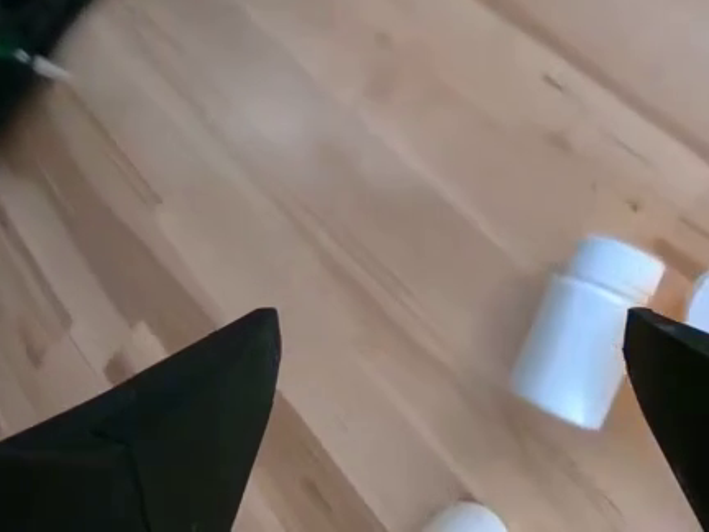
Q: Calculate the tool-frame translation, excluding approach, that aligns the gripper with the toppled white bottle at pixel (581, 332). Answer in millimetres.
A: Right: 54 mm; down: 48 mm
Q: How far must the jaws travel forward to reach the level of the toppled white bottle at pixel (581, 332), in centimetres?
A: 8 cm
